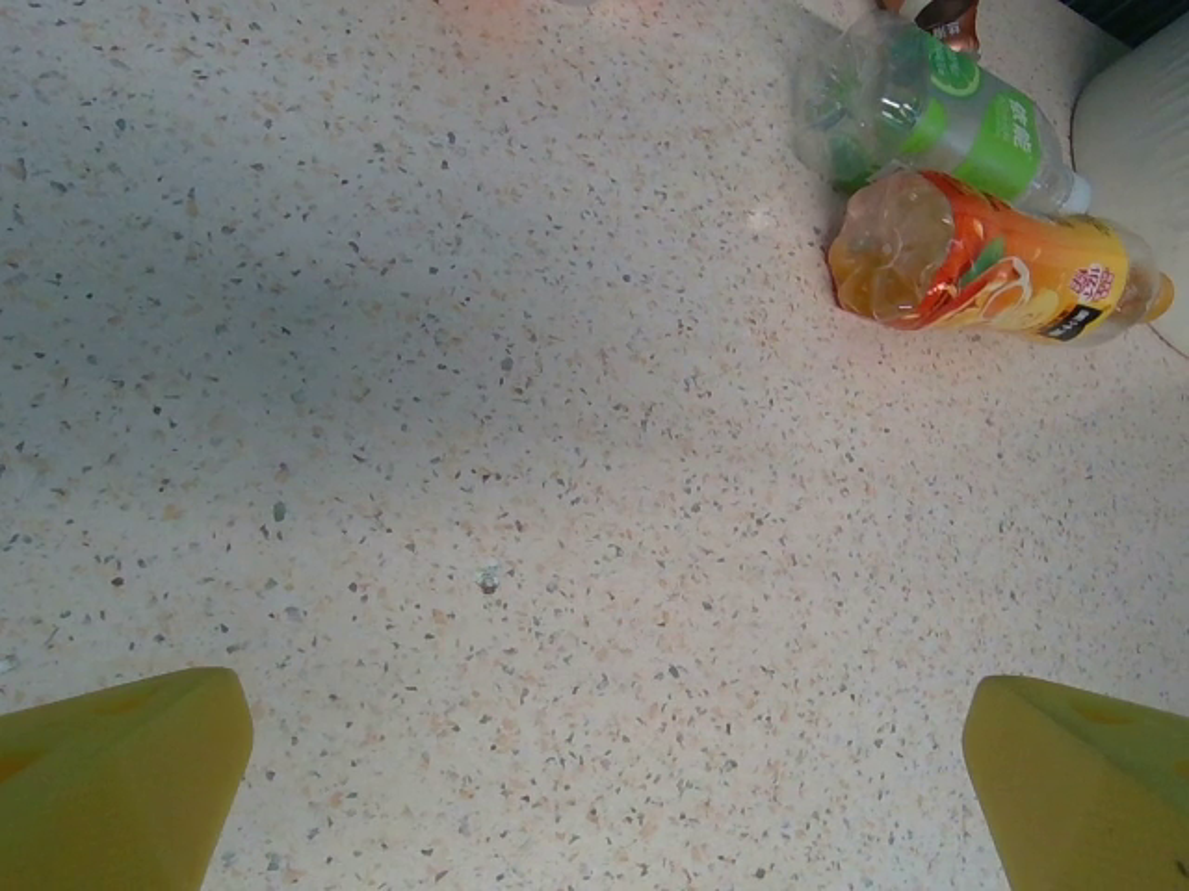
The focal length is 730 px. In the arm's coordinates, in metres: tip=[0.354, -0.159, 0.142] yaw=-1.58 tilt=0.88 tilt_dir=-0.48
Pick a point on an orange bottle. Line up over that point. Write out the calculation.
Orange bottle: pixel (985, 271)
Going straight down, the gripper lands at: (384, 679)
Offset right in the picture ≈ 0.204 m
Offset up in the picture ≈ 0.152 m
Picture right, in the arm's axes = (cos(yaw), sin(yaw)) = (cos(-1.58), sin(-1.58)) = (-0.009, -1.000)
Picture up, in the arm's axes = (-sin(yaw), cos(yaw)) = (1.000, -0.009)
Move = offset right × picture right + offset up × picture up = 0.204 × (-0.009, -1.000) + 0.152 × (1.000, -0.009) = (0.150, -0.205) m
New position = tip + move = (0.354, -0.159) + (0.150, -0.205) = (0.504, -0.364) m
Length of the move = √(0.150² + (-0.205)²) = 0.254 m
Lined up already (within 0.02 m)? 0.254 ≥ 0.02, so no
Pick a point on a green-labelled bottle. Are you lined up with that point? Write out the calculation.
Green-labelled bottle: pixel (944, 112)
Going straight down, the gripper lands at: (384, 679)
Offset right in the picture ≈ 0.196 m
Offset up in the picture ≈ 0.226 m
Picture right, in the arm's axes = (cos(yaw), sin(yaw)) = (cos(-1.58), sin(-1.58)) = (-0.009, -1.000)
Picture up, in the arm's axes = (-sin(yaw), cos(yaw)) = (1.000, -0.009)
Move = offset right × picture right + offset up × picture up = 0.196 × (-0.009, -1.000) + 0.226 × (1.000, -0.009) = (0.224, -0.198) m
New position = tip + move = (0.354, -0.159) + (0.224, -0.198) = (0.578, -0.357) m
Length of the move = √(0.224² + (-0.198)²) = 0.299 m
Lined up (within 0.02 m)? 0.299 ≥ 0.02, so no
